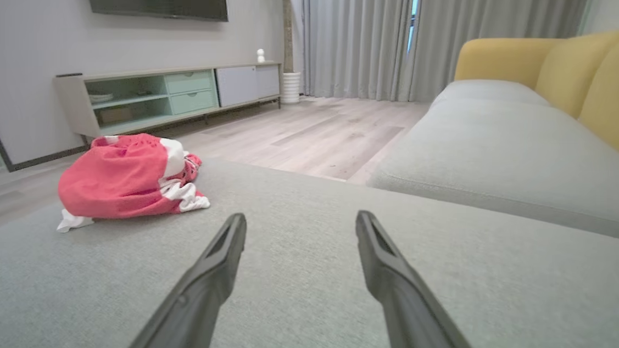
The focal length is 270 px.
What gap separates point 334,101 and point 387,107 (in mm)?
807

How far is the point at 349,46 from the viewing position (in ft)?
12.391

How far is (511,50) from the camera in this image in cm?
224.7

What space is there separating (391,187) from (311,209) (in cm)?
28.7

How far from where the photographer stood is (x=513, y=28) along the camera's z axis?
9.539 ft

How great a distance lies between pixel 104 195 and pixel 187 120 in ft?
8.639

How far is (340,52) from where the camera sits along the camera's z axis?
3854 millimetres

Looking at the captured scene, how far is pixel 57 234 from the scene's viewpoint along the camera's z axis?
330 millimetres

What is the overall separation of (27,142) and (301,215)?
2.261 meters

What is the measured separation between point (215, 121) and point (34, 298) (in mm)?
2652

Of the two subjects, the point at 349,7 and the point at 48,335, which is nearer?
the point at 48,335

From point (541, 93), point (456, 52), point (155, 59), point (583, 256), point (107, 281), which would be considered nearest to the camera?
point (107, 281)

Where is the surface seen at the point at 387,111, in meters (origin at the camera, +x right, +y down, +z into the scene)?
(0.835, -0.665, 3.023)

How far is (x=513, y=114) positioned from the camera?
97.0 centimetres

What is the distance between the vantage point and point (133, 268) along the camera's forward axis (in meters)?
0.266

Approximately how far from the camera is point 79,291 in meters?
0.241

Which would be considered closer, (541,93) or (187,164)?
(187,164)

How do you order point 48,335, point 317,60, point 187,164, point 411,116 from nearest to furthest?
point 48,335
point 187,164
point 411,116
point 317,60

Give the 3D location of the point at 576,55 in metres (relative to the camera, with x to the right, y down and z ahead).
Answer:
(1.362, -0.608, 1.425)

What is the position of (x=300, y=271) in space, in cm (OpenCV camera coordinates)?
(-0.9, 9.4, 25.3)

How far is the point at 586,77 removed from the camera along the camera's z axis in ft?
4.006

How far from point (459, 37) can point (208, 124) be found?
113.41 inches

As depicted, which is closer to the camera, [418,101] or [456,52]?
[456,52]
